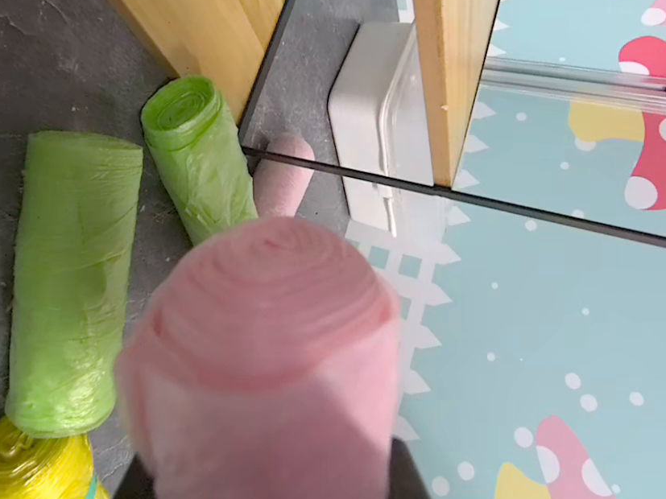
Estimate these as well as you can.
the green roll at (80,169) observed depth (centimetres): 24
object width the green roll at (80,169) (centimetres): 5
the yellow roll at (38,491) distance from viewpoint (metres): 0.25
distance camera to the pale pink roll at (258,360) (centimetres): 7
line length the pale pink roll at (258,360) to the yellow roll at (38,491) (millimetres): 238
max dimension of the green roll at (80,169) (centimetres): 14
